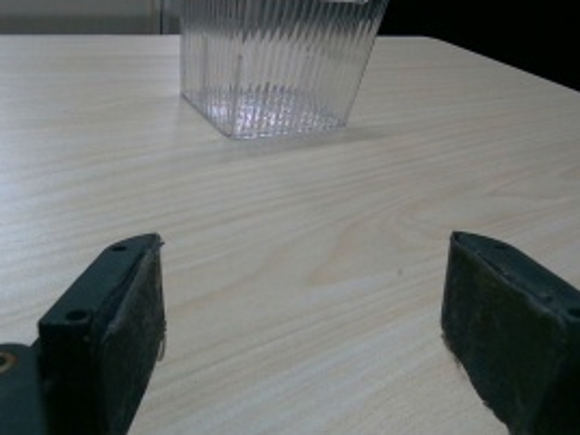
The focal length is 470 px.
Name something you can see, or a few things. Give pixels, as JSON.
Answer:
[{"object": "clear ribbed plastic container", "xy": [280, 57]}]

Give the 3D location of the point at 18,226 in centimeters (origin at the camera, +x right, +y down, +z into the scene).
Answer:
(-11.1, 0.4, 18.7)

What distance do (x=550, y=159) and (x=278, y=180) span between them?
237 mm

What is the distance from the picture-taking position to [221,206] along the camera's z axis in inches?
9.02

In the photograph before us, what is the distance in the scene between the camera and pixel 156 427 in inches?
5.07

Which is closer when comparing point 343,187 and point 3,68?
point 343,187

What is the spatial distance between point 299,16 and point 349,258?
143mm

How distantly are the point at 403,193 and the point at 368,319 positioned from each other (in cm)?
11.4

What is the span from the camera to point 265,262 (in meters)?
0.20

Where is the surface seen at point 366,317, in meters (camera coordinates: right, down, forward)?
(0.030, 0.039, 0.184)

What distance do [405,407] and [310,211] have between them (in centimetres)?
11.4

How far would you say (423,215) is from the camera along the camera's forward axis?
0.851 ft

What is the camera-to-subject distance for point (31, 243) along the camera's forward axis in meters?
0.18

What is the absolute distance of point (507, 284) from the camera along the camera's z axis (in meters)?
0.08

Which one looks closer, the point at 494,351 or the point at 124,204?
the point at 494,351

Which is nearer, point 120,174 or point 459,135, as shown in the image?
point 120,174

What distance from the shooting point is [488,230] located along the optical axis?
0.26 m

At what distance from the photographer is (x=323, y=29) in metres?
0.28
